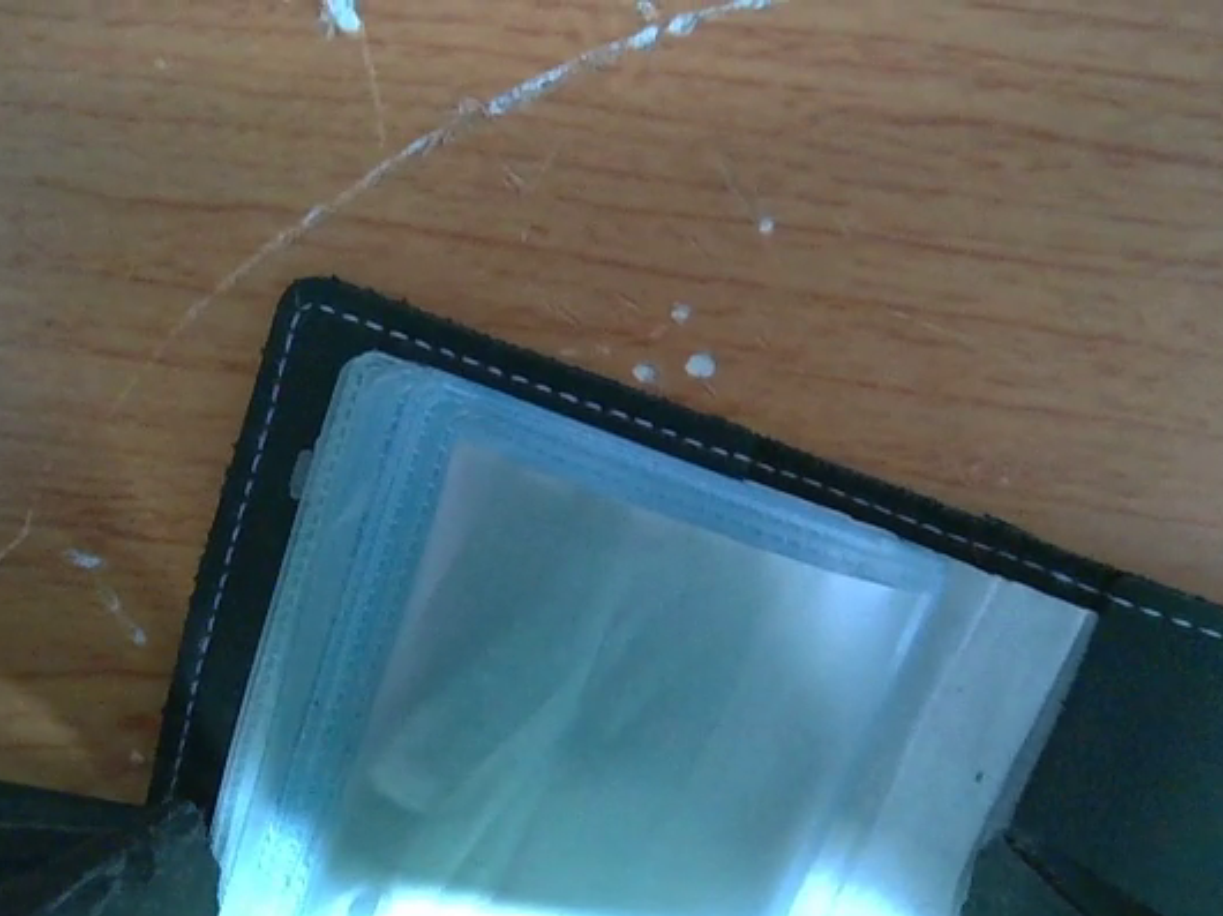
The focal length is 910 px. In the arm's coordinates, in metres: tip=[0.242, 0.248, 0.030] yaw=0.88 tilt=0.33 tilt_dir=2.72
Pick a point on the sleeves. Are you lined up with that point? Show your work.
Sleeves: pixel (633, 672)
Going straight down, the gripper lands at: (607, 812)
Gap right in the picture: about 0.003 m
Gap up in the picture: about 0.017 m
Picture right, in the arm's axes = (cos(yaw), sin(yaw)) = (cos(0.88), sin(0.88)) = (0.637, 0.771)
Picture up, in the arm's axes = (-sin(yaw), cos(yaw)) = (-0.771, 0.637)
Move = gap right * picture right + gap up * picture up = 0.003 * (0.637, 0.771) + 0.017 * (-0.771, 0.637) = (-0.011, 0.013) m
Goal = tip + move = (0.242, 0.248) + (-0.011, 0.013) = (0.231, 0.261) m
Distance to move = sqrt((-0.011)^2 + 0.013^2) = 0.017 m
Lined up (within 0.02 m)? 0.017 < 0.02, so yes
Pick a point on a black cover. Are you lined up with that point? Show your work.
Black cover: pixel (1210, 762)
Going straight down, the gripper lands at: (607, 812)
Gap right in the picture: about 0.069 m
Gap up in the picture: about 0.006 m
Picture right, in the arm's axes = (cos(yaw), sin(yaw)) = (cos(0.88), sin(0.88)) = (0.637, 0.771)
Picture up, in the arm's axes = (-sin(yaw), cos(yaw)) = (-0.771, 0.637)
Move = gap right * picture right + gap up * picture up = 0.069 * (0.637, 0.771) + 0.006 * (-0.771, 0.637) = (0.039, 0.057) m
Goal = tip + move = (0.242, 0.248) + (0.039, 0.057) = (0.281, 0.305) m
Distance to move = sqrt(0.039^2 + 0.057^2) = 0.069 m
Lined up (within 0.02 m)? 0.069 >= 0.02, so no
